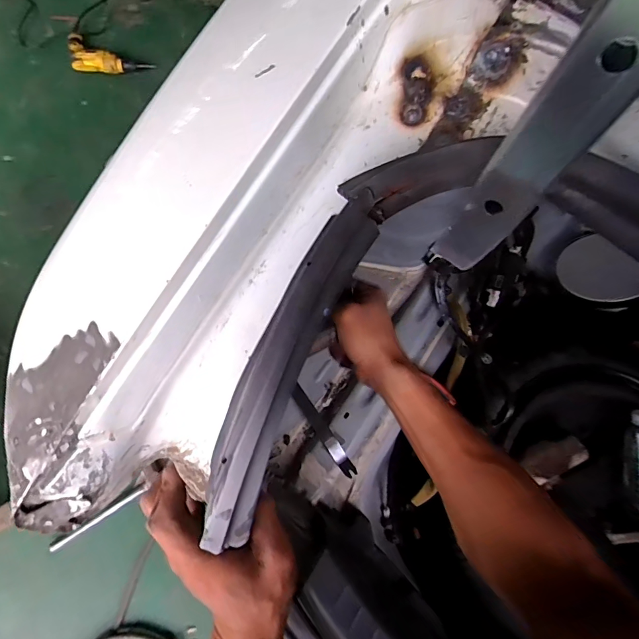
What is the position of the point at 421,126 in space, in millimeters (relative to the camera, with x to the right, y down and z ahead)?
(54, -103, 212)

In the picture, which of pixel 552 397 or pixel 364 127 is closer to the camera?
pixel 364 127

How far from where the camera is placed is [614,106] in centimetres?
9.9

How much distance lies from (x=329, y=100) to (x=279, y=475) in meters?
0.58

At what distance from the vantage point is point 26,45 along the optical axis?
1.56m

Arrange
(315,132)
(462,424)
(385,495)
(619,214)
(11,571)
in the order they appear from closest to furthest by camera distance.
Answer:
(619,214) < (315,132) < (462,424) < (385,495) < (11,571)

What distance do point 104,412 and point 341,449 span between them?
525 millimetres

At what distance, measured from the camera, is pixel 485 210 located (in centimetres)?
14.6

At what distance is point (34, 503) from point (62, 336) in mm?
76

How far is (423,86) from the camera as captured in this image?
21.2 centimetres

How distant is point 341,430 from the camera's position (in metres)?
0.67

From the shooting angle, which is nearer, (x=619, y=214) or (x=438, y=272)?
(x=619, y=214)

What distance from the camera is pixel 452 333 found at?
29.16 inches

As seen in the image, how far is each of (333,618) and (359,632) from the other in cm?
2.9

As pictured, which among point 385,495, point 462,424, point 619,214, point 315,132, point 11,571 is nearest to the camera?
point 619,214

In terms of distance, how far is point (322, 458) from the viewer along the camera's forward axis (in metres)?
0.66

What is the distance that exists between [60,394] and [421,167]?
0.19 m

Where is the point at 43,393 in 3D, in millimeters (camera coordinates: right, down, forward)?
(-124, 33, 178)

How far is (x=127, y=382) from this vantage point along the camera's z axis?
0.18m

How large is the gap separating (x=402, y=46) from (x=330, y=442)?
1.879 ft

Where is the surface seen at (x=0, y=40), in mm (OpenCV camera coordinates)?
(-1259, -1102, 1567)

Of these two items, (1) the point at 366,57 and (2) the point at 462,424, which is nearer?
(1) the point at 366,57

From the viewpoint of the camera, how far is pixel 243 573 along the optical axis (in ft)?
0.84
